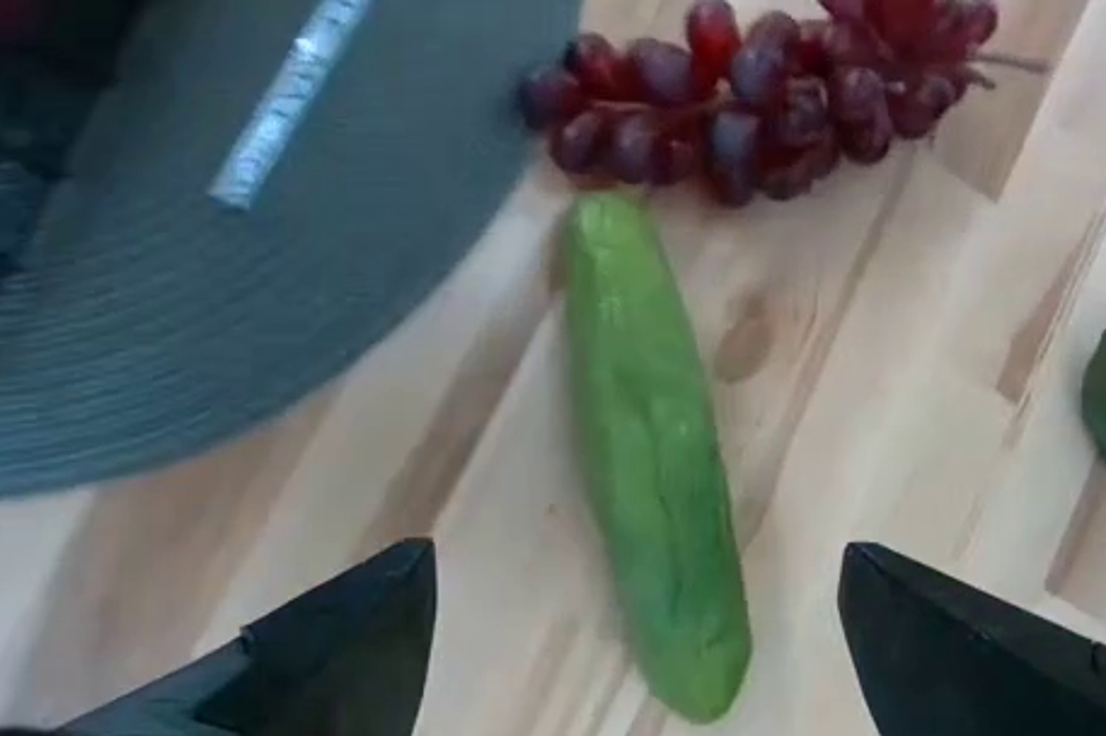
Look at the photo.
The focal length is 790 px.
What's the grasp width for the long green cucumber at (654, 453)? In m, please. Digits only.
0.041
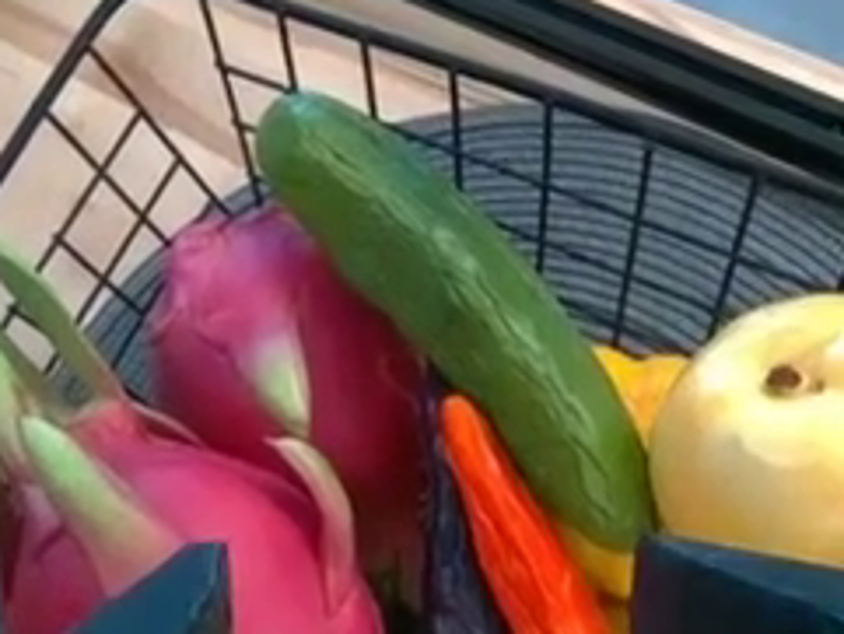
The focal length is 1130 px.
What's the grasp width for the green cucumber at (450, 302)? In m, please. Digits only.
0.039
